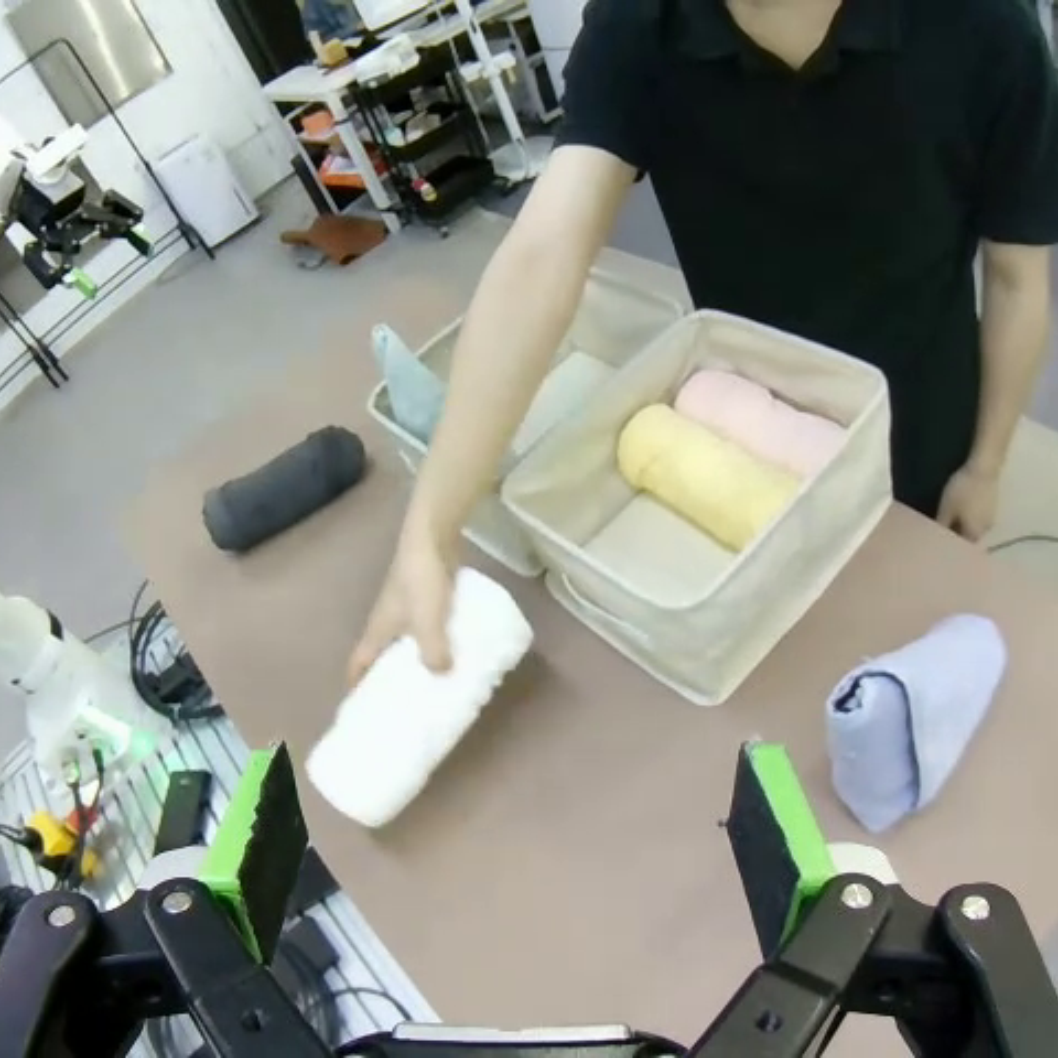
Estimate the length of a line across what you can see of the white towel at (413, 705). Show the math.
Actual size ≈ 22.1 cm
Edges: (335, 805), (504, 590)
Size in the image = sqrt((504 - 335)^2 + (805 - 590)^2) = 273 px
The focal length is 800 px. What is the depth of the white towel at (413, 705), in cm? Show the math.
Depth = focal length * actual size / size in the image = 800 * 22.1 / 273 = 64.8 cm
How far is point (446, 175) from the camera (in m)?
3.135
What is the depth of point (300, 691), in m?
0.791
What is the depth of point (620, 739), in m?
0.649
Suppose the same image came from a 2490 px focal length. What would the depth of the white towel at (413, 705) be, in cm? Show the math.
Depth = focal length * actual size / size in the image = 2490 * 22.1 / 273 = 201.6 cm
